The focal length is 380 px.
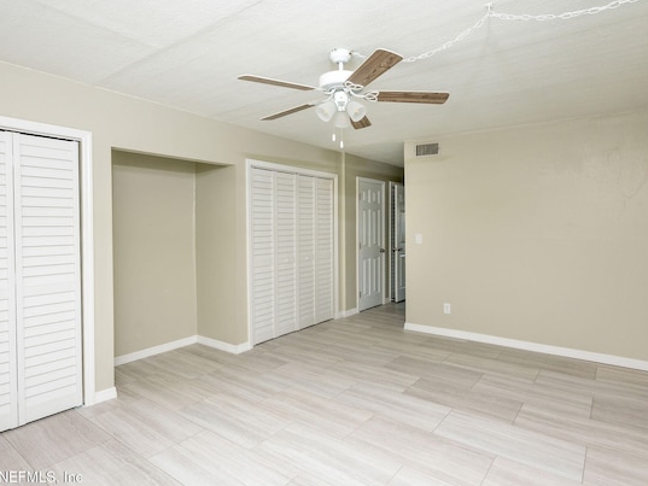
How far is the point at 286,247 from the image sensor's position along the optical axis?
15.4ft

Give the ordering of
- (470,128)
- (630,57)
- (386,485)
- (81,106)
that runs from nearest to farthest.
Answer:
1. (386,485)
2. (630,57)
3. (81,106)
4. (470,128)

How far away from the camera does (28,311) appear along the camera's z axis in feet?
8.82

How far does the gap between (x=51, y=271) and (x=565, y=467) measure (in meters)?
3.49

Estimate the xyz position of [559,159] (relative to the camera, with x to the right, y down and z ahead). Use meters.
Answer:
(2.38, -0.84, 3.82)

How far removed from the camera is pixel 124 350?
12.7 ft

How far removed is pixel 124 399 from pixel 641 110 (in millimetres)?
5049

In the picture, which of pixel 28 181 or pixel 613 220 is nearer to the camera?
pixel 28 181

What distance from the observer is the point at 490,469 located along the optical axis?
209cm

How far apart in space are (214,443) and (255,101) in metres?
2.57

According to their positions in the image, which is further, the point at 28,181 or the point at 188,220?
the point at 188,220

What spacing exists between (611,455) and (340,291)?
371 centimetres

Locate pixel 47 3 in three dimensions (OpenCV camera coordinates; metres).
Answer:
(-1.30, -1.14, 1.86)

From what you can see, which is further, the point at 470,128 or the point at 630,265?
the point at 470,128

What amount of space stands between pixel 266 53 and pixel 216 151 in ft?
5.57

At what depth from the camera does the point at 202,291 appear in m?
4.45

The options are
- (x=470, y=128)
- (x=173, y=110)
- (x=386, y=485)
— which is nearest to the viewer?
(x=386, y=485)

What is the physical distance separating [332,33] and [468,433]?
256cm

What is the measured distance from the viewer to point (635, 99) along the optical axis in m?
3.11

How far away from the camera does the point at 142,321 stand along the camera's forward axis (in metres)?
4.02

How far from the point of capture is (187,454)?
2.32m

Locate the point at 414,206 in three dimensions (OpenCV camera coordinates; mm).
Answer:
(1134, -451, 4773)

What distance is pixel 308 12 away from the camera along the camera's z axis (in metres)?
1.89
